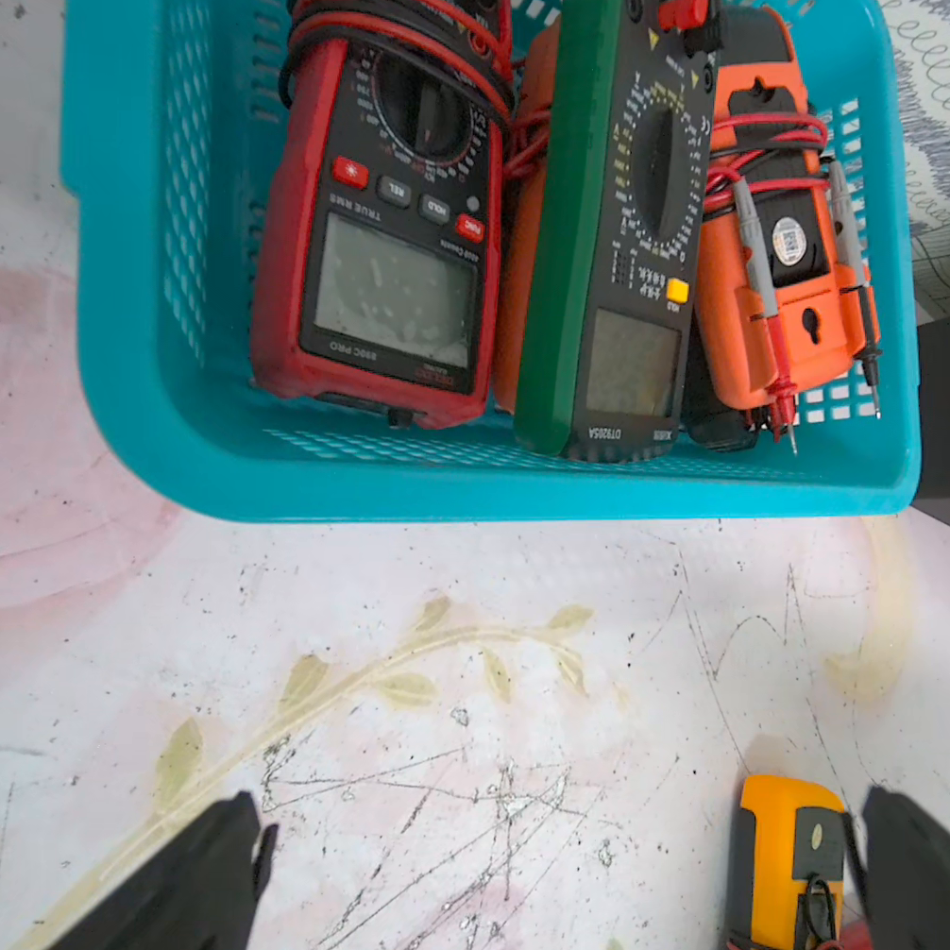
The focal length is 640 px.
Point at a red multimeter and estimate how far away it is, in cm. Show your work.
Pixel: (374, 307)
Edge pixels: (280, 163), (500, 181)
Size in pixels = √((500 − 280)² + (181 − 163)²) = 221 px
Actual size ≈ 7.9 cm
Distance = focal length × actual size / size in pixels = 640 × 7.9 / 221 = 22.9 cm
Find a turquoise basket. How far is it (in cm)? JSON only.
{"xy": [147, 177], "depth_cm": 13.3}
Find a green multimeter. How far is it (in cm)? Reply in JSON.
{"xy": [601, 381], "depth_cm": 23.3}
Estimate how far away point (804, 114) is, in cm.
28.9
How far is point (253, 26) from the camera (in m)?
0.25
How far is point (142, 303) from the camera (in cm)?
13.1
